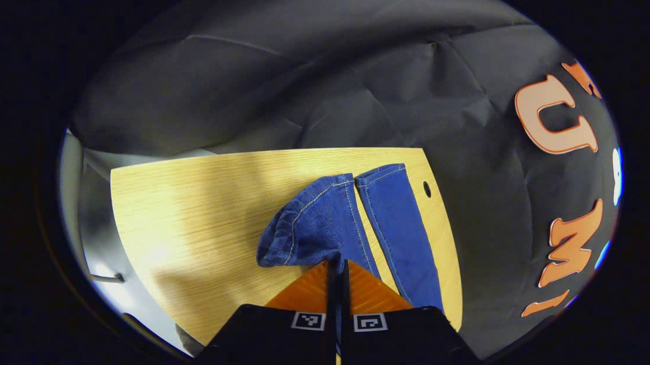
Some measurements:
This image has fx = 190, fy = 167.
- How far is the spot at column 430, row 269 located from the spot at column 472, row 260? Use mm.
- Around 397 mm
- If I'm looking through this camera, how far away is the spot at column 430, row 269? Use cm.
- Around 36.6 cm
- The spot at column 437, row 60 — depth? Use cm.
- Around 42.6 cm
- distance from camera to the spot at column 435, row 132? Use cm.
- Around 58.1 cm
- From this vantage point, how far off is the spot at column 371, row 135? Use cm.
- Around 72.5 cm
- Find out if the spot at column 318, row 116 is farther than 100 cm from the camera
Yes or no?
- No
